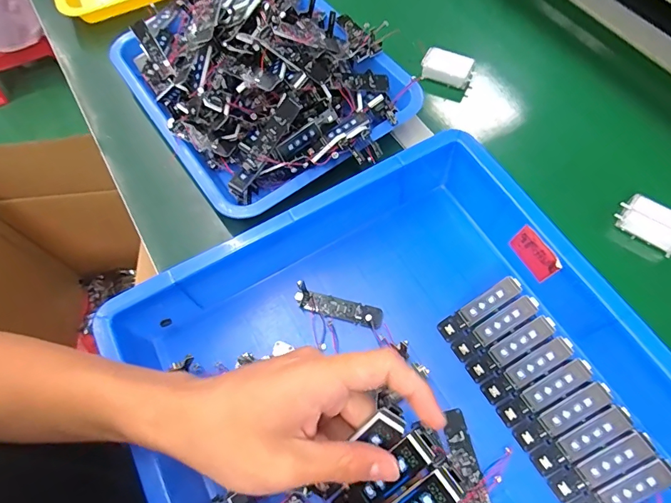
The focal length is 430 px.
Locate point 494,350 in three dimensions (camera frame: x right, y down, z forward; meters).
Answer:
(0.136, 0.084, 0.363)

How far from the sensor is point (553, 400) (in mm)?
338

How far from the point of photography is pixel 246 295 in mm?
416

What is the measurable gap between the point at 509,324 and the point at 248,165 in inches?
11.35

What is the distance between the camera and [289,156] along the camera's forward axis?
1.448 feet

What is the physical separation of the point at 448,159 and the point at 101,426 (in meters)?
0.352

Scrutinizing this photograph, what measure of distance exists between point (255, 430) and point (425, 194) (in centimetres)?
31.4

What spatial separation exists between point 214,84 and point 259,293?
212 mm

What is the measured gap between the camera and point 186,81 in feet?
1.496

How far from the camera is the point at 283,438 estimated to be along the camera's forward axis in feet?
0.668

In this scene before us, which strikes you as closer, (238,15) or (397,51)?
(238,15)

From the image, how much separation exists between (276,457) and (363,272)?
245 millimetres

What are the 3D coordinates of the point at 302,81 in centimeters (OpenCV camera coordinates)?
(-3.2, -16.5, 41.4)

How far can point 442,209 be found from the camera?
0.447m

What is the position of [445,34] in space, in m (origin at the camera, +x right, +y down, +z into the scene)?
(0.195, -0.386, 0.758)

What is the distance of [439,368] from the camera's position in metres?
0.371

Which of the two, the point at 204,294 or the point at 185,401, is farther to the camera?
the point at 204,294

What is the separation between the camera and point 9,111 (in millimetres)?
1744

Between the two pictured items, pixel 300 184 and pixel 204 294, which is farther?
pixel 300 184

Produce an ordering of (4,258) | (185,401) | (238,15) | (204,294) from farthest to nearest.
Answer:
(4,258) → (238,15) → (204,294) → (185,401)

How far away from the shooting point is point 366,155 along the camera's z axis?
1.448 feet

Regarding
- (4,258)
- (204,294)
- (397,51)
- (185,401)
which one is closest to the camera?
(185,401)

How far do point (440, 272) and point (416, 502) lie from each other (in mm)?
238
